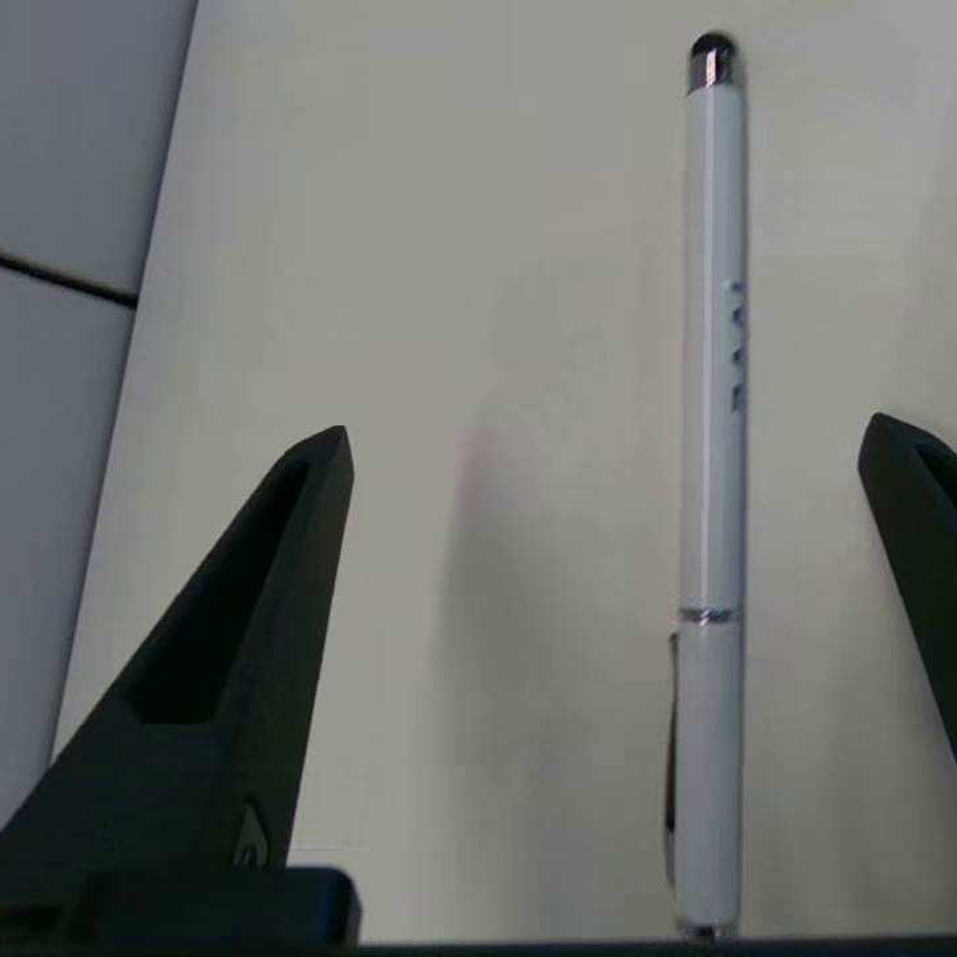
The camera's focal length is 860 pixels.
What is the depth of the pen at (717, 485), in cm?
13.4
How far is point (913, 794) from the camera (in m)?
0.122
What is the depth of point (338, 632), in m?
0.166
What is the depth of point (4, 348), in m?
0.177
